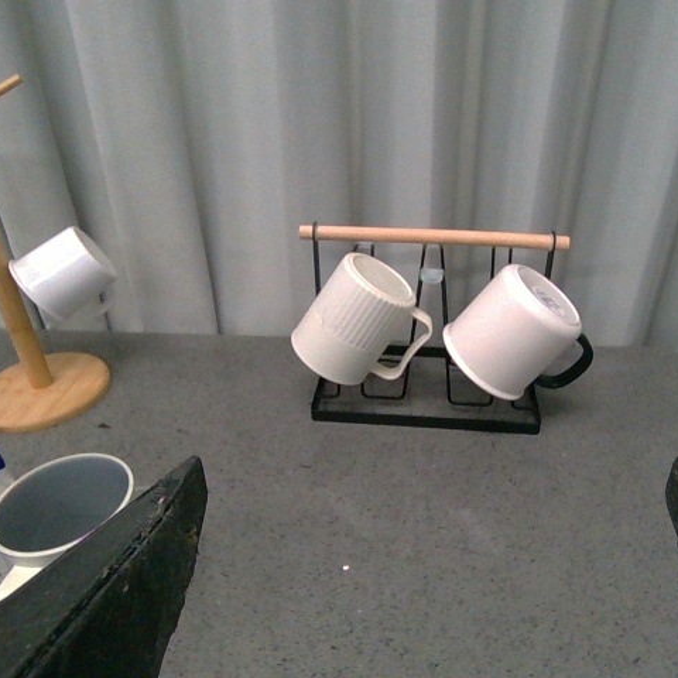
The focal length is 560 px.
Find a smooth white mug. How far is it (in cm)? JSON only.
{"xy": [62, 274], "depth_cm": 51.9}
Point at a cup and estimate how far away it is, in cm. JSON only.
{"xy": [365, 304], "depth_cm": 47.1}
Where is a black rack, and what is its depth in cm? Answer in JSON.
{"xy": [408, 401], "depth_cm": 57.8}
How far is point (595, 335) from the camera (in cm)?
70.3
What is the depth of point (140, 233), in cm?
62.6
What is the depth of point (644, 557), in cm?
41.7
